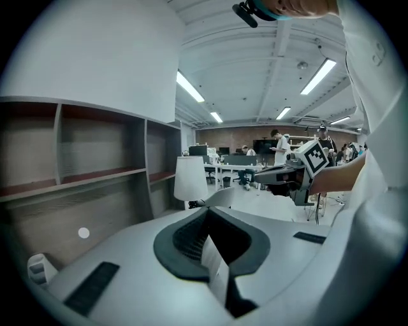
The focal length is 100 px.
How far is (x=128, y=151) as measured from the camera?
39.8cm

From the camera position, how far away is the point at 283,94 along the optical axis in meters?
2.124

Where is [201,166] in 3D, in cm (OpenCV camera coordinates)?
(-1.4, 2.0, 41.5)

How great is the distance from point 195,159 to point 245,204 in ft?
6.426

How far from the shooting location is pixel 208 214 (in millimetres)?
98

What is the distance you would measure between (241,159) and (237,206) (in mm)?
1122

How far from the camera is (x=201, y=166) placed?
0.416 m

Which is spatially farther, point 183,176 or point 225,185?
point 225,185

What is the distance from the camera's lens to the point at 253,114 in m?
3.890

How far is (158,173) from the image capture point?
1.779 feet

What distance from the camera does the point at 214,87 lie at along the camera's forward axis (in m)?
2.254

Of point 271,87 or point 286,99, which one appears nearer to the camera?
point 271,87

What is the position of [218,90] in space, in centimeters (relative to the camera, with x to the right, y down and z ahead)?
(38.5, -205.7, 238.9)

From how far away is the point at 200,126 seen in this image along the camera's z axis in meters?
4.802

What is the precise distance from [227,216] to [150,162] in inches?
22.13

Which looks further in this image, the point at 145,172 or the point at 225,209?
the point at 145,172

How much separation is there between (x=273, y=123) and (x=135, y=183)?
5791 mm
